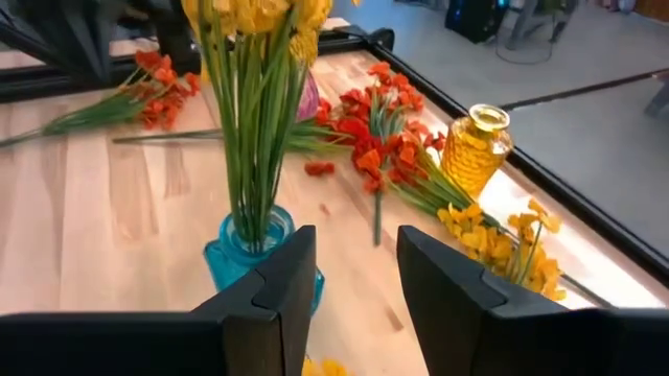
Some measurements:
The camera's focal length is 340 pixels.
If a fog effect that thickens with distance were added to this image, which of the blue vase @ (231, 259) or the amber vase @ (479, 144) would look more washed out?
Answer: the amber vase
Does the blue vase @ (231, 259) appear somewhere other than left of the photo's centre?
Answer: no
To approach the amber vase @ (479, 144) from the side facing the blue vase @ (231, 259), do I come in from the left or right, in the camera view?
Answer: left
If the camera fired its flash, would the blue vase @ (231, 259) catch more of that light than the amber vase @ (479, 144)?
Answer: yes
